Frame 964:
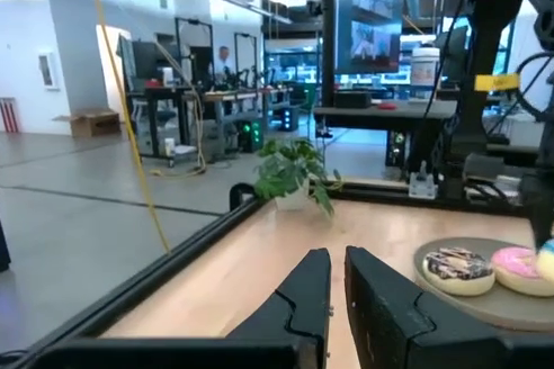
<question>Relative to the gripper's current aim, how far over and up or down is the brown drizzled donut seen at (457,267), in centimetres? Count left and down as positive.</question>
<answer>[-17.0, 16.9]</answer>
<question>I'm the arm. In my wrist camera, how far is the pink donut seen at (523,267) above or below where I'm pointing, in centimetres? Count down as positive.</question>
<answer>16.5</answer>
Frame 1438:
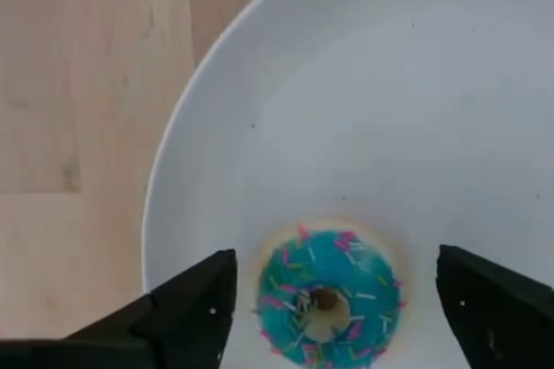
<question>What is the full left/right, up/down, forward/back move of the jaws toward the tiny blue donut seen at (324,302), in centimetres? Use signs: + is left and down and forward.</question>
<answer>[0.3, 1.0, -0.9]</answer>
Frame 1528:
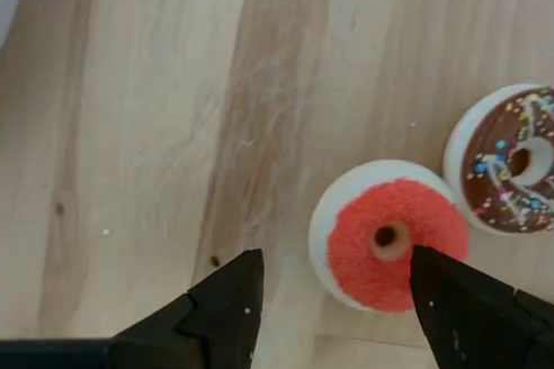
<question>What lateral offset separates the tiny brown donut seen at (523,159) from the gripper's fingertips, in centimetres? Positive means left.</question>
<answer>-6.5</answer>
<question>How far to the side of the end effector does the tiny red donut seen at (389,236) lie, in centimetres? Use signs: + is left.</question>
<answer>-1.7</answer>
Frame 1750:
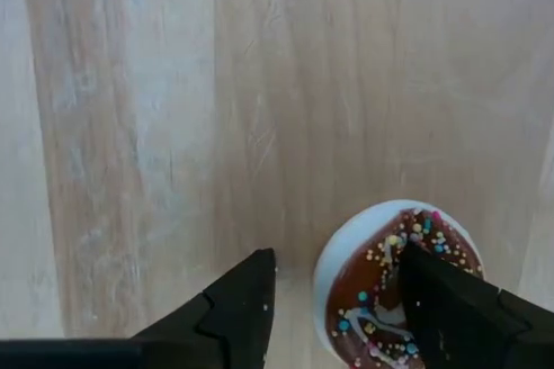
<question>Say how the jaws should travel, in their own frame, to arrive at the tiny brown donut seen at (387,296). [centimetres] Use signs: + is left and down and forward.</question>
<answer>[-1.3, 0.3, -1.6]</answer>
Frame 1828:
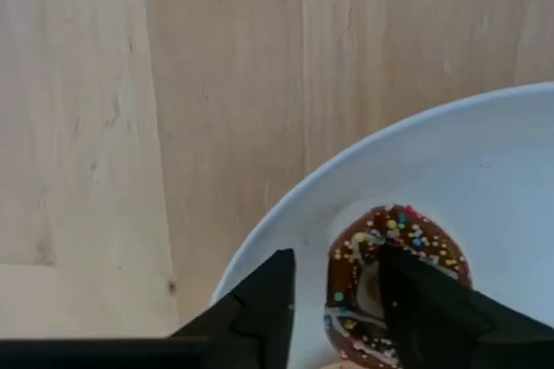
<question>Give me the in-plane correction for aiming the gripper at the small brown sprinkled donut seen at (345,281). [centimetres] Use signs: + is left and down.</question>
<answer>[-0.2, 0.3]</answer>
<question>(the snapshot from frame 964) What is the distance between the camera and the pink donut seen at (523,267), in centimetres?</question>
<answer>41.0</answer>
